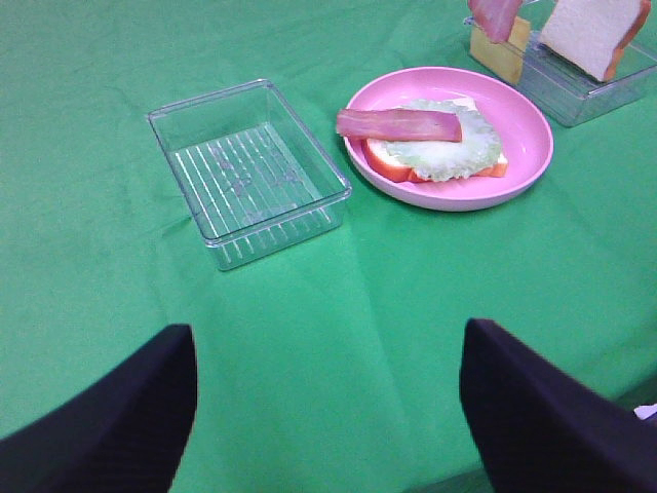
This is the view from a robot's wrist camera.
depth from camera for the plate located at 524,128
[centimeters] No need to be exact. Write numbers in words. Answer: fifty-four centimetres
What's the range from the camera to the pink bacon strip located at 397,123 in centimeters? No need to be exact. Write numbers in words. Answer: fifty-one centimetres
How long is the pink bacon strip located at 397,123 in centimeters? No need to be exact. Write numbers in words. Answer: twelve centimetres
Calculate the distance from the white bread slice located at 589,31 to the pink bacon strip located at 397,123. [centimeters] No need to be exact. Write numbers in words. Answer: twenty-nine centimetres
